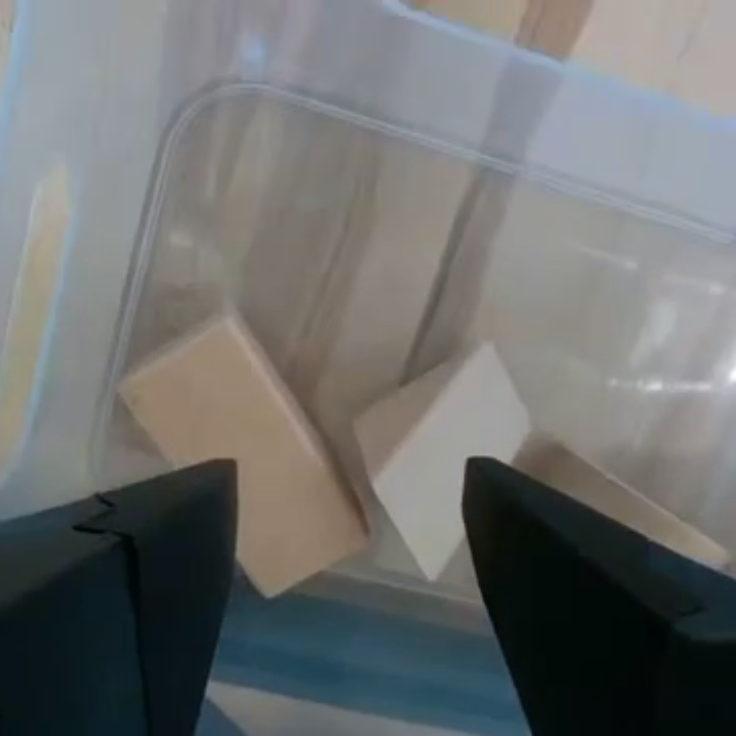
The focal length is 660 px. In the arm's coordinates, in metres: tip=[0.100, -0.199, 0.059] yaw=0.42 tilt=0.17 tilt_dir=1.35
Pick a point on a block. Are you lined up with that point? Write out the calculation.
Block: pixel (209, 399)
Spot straight below the gripper: (302, 390)
Offset right in the image: about -0.024 m
Offset up in the image: about 0.004 m
Image right, in the arm's axes = (cos(yaw), sin(yaw)) = (cos(0.42), sin(0.42)) = (0.913, 0.408)
Image up, in the arm's axes = (-sin(yaw), cos(yaw)) = (-0.408, 0.913)
Move = offset right * image right + offset up * image up = -0.024 * (0.913, 0.408) + 0.004 * (-0.408, 0.913) = (-0.024, -0.006) m
Goal = tip + move = (0.100, -0.199) + (-0.024, -0.006) = (0.076, -0.205) m
Distance to move = sqrt((-0.024)^2 + (-0.006)^2) = 0.025 m
Lined up (within 0.02 m)? 0.025 >= 0.02, so no
